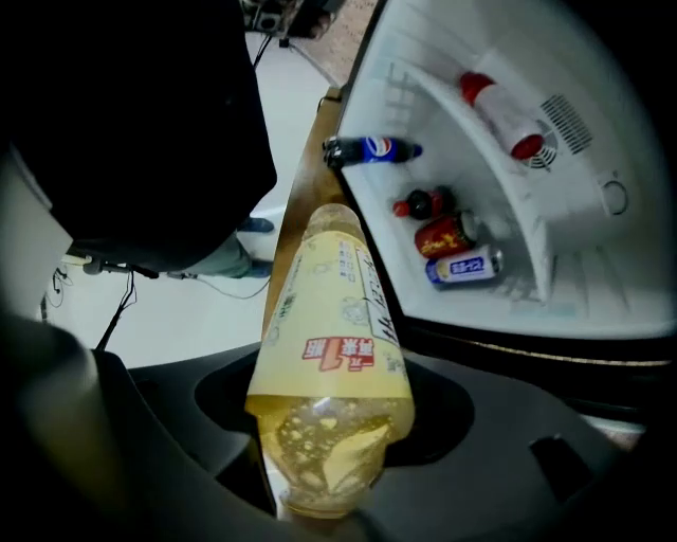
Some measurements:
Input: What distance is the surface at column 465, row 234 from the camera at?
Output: From where the picture was taken, the surface at column 465, row 234 is about 8 in away.
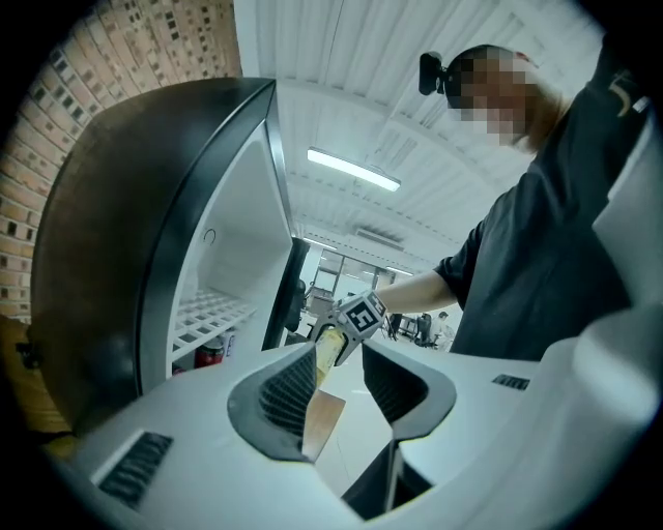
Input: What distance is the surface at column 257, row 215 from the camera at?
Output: From where the picture was taken, the surface at column 257, row 215 is about 11 in away.
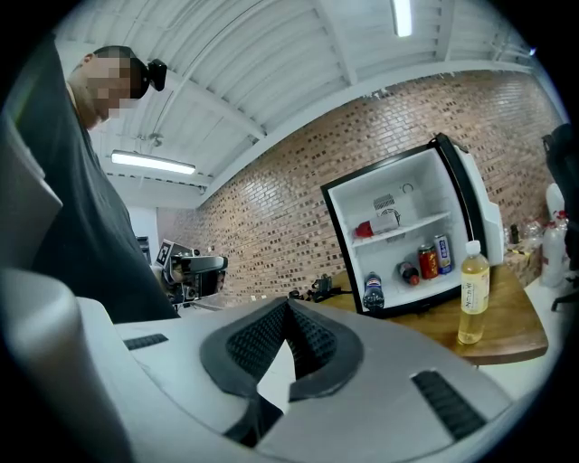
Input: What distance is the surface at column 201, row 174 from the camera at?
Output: From where the picture was taken, the surface at column 201, row 174 is about 102 in away.
